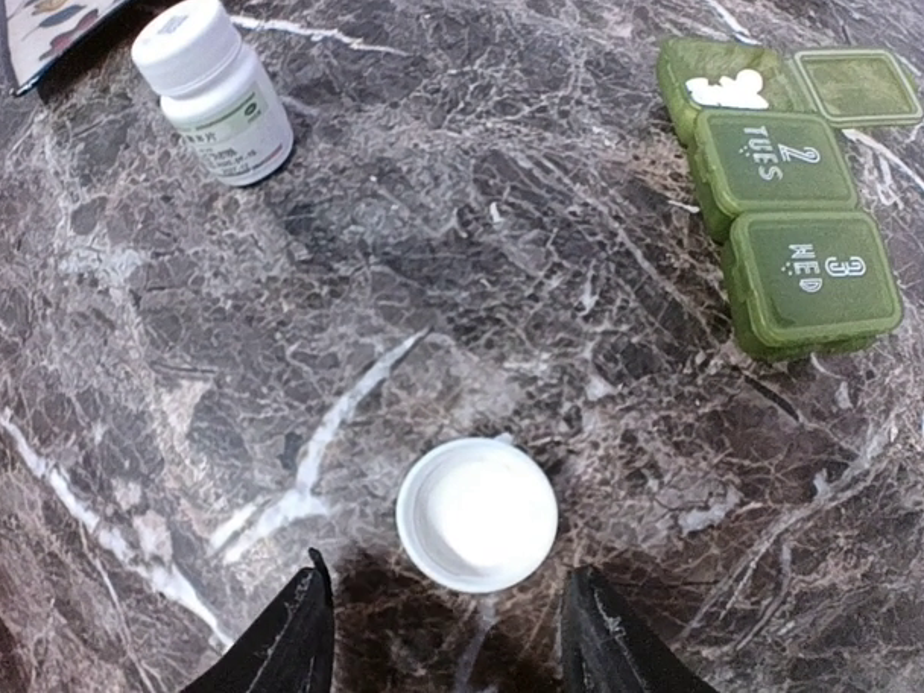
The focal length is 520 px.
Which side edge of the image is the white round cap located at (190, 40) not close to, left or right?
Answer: right
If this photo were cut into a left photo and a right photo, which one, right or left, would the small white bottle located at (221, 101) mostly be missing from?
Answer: right
